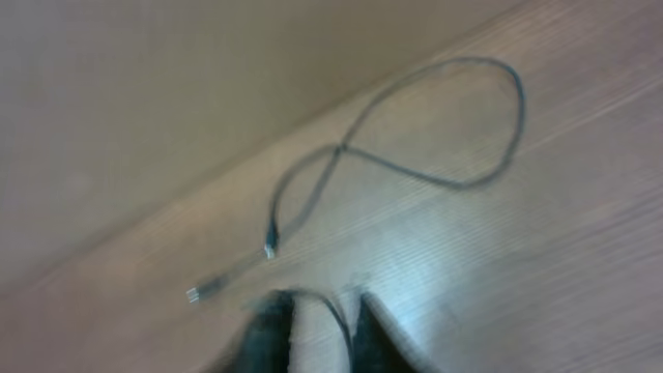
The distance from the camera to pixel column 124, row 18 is 262 mm.
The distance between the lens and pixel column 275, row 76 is 367 mm.
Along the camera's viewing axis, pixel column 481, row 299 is 321 mm out.
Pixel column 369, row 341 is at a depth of 70 mm.
